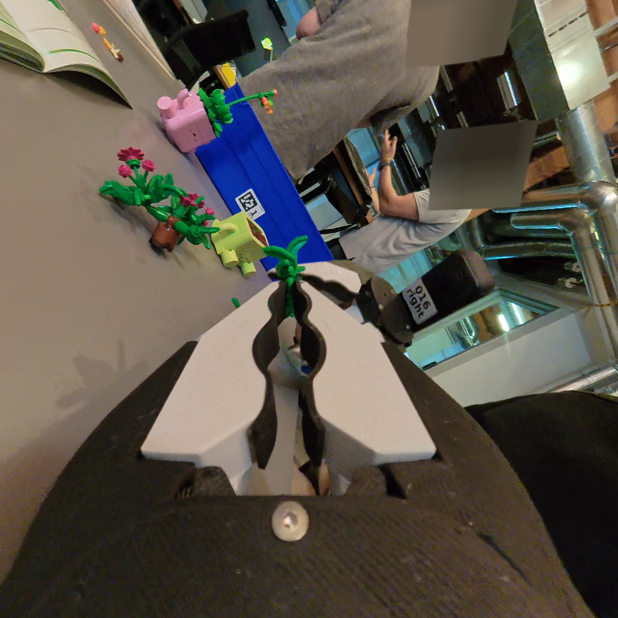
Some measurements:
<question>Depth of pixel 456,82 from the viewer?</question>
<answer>~3966 millimeters</answer>
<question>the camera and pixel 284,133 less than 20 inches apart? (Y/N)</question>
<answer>N</answer>
